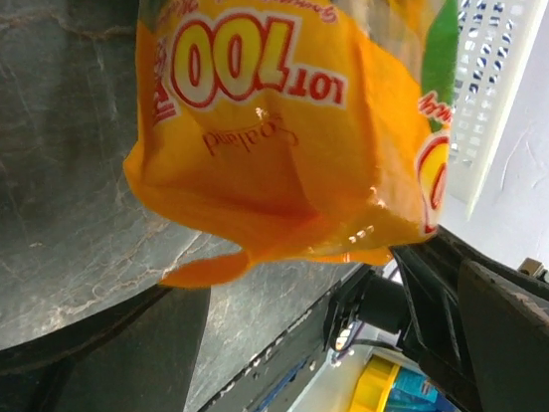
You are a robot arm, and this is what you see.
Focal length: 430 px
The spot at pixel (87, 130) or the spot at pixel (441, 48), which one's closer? the spot at pixel (441, 48)
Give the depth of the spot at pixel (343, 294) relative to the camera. about 46.1 centimetres
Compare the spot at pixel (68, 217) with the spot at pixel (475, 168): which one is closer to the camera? the spot at pixel (68, 217)
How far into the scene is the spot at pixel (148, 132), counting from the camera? about 10.9 centimetres
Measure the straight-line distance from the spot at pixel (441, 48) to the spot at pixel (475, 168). about 25.5 centimetres
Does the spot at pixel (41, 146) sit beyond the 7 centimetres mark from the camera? yes
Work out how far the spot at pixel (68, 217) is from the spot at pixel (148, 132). about 5.2 centimetres
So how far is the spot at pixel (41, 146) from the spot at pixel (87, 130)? about 1.4 centimetres
